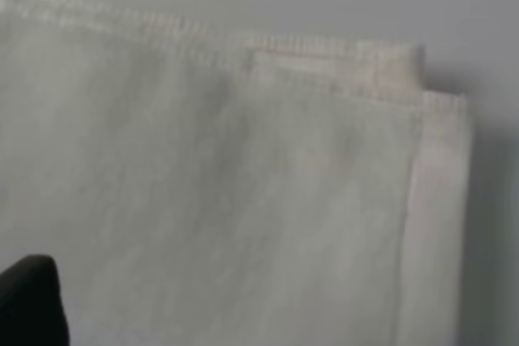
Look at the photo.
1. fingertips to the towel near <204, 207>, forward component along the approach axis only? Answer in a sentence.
The gripper's remaining advance to be level with the towel near <204, 207> is 8.9 cm.
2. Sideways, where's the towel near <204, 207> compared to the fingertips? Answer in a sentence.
Lining my fingers up with the towel near <204, 207> takes a sideways move of 2.6 cm left.
